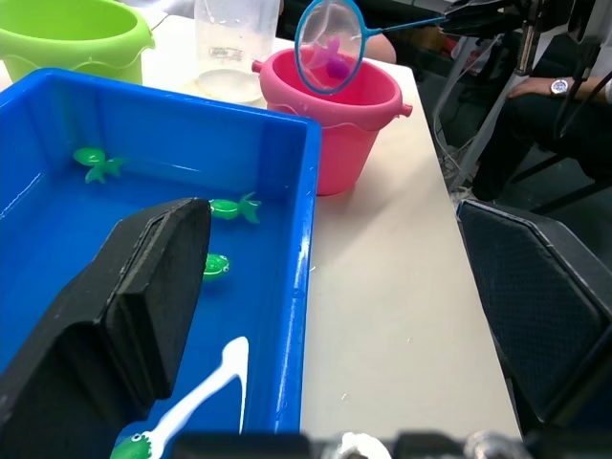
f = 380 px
Seen from the camera, which is farther off, the spot at <248, 41> or the spot at <212, 404>?
Answer: The spot at <248, 41>
Seen from the camera, which is farther off, the spot at <103, 94> or the spot at <132, 270>?
Answer: The spot at <103, 94>
Seen from the camera, which is farther off, the spot at <48, 84> or the spot at <185, 276>?
Answer: The spot at <48, 84>
What's the z-distance of the spot at <525, 279> from the camera?
Answer: 70 millimeters
distance the spot at <185, 276> and the spot at <212, 404>
Answer: 132 millimeters
What's the distance between the spot at <103, 94> and the spot at <48, 84>?
Answer: 34 millimeters
